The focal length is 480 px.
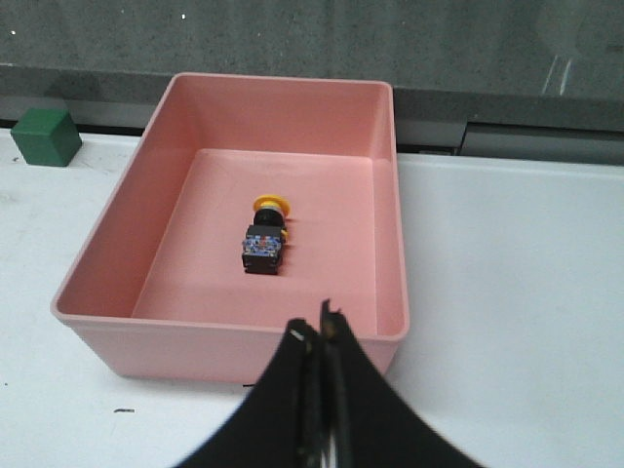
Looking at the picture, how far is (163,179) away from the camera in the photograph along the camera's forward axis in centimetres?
48.9

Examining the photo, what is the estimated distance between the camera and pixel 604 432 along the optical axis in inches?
14.29

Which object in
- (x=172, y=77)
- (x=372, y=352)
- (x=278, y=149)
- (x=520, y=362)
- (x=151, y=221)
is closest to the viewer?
(x=372, y=352)

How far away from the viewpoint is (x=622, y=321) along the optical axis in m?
0.432

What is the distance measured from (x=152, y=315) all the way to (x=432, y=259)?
270 millimetres

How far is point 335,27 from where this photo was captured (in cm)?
63.4

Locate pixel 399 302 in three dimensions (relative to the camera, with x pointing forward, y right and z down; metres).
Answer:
(0.332, 0.062, 0.055)

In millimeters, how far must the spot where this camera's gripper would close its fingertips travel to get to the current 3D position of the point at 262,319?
316

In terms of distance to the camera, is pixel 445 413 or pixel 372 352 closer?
pixel 372 352

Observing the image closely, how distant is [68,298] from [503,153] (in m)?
0.494

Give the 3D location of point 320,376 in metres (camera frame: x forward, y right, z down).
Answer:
(0.093, 0.002, 0.030)

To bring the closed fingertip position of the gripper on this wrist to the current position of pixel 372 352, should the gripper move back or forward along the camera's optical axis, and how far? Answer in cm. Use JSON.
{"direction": "forward", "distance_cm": 20.2}

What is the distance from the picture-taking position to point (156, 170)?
472 millimetres

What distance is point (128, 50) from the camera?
578 mm

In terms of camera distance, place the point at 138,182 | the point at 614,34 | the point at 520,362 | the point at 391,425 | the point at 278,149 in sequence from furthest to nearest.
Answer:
the point at 614,34, the point at 278,149, the point at 138,182, the point at 520,362, the point at 391,425

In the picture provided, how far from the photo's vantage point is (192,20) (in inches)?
25.09

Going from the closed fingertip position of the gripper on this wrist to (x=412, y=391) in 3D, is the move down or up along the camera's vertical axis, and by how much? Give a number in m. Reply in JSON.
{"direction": "down", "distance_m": 0.102}

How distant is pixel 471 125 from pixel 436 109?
0.049 metres

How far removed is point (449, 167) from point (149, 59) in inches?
14.77

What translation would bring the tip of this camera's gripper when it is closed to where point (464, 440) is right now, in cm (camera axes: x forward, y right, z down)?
(24.2, 11.2, 12.9)

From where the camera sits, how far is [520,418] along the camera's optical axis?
370mm

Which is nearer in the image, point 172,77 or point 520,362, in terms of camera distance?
point 520,362

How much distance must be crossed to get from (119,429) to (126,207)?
176 millimetres

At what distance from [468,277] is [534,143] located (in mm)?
213

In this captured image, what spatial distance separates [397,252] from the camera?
0.356 metres

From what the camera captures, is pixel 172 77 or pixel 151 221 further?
pixel 172 77

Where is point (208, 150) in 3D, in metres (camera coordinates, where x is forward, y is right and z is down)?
(0.588, -0.123, -0.088)
